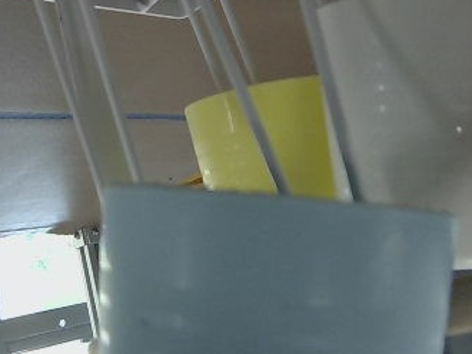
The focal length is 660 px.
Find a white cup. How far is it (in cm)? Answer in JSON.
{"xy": [273, 326], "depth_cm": 8.8}
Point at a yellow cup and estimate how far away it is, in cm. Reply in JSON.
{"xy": [291, 103], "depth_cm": 24.0}
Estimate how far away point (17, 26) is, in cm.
32.8
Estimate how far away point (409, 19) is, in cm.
18.7
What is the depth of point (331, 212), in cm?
8.9
